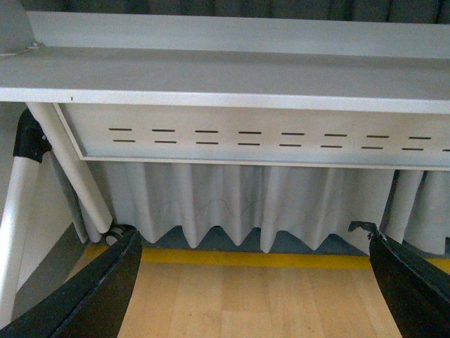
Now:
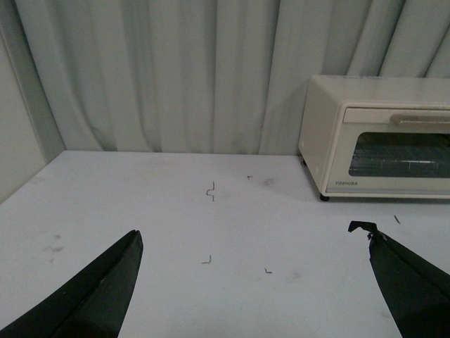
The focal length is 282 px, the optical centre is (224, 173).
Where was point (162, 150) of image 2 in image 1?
hidden
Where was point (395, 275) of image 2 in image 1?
on the gripper
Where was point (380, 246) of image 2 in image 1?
on the gripper
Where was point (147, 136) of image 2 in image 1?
hidden
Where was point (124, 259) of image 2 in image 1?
on the gripper
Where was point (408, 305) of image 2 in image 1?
on the gripper
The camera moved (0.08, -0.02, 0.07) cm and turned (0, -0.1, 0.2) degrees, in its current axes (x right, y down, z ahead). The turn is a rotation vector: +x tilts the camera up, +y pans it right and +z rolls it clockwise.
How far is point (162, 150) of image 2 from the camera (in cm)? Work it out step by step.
Same point in image 1: hidden, so can't triangulate
Depth by eye ≈ 70.9 cm
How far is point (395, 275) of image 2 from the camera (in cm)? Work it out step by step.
Same point in image 1: it moves with the camera, so can't triangulate
Depth by eye ≈ 8.7 cm
